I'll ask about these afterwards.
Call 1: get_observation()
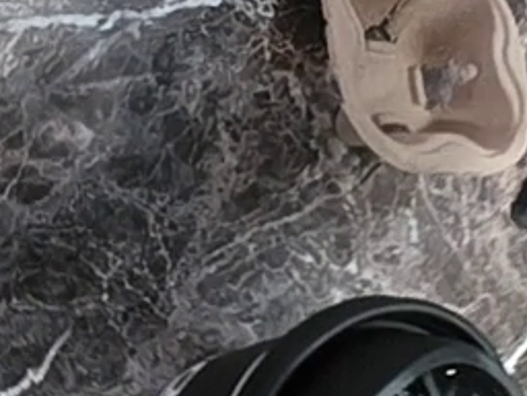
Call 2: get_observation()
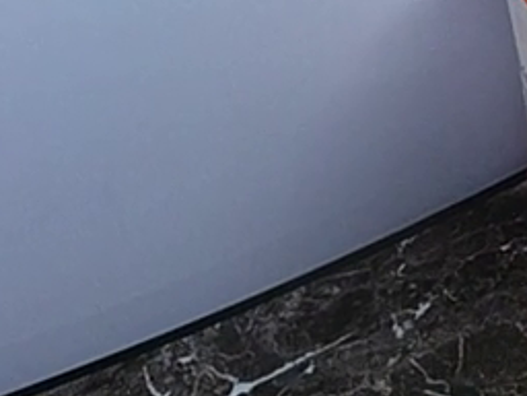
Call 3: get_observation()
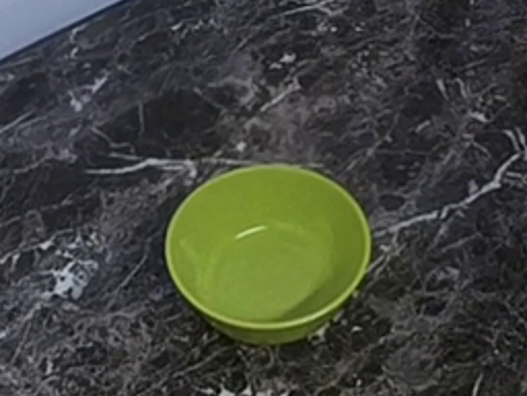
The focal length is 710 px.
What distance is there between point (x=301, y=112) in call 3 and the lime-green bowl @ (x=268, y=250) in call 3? 142 mm.
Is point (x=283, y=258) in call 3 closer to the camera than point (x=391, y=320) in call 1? No.
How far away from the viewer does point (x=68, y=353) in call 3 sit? 403 mm.
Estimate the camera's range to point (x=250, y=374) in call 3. 392 mm.
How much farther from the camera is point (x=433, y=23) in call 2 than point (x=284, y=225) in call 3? 145 mm.
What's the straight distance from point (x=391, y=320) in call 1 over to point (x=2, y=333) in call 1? 138 mm.
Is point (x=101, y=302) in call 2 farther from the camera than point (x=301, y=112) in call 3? Yes.
